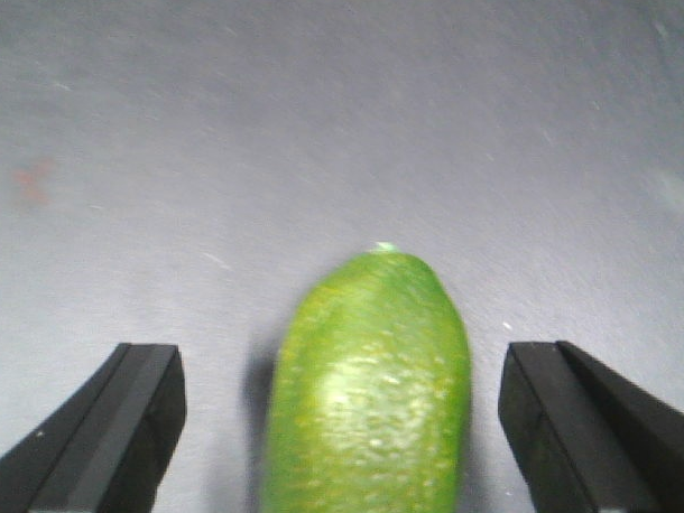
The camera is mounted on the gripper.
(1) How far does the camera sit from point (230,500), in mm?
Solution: Looks like 154 mm.
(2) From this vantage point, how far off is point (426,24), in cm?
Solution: Maybe 18.2 cm.
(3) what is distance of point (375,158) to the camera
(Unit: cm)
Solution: About 17.3 cm from the camera.
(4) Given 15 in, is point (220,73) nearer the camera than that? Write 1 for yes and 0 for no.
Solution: 1
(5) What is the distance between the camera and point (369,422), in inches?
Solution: Maybe 4.5 in.
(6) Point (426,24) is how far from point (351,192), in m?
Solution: It comes to 0.063 m.
